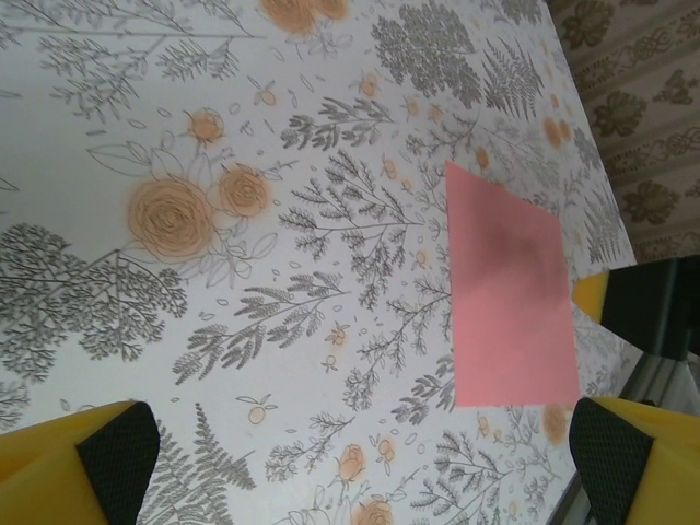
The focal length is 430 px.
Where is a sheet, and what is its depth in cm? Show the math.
Location: (509, 290)
Opposite edges: (509, 192), (518, 404)
Size in pixels = √((518 - 509)² + (404 - 192)²) = 212 px
Physical size ≈ 19.6 cm
Distance = focal length × physical size / size in pixels = 430 × 19.6 / 212 = 39.8 cm
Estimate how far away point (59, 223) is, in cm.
17.3
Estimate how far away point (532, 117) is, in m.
0.483
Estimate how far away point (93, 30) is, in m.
0.197
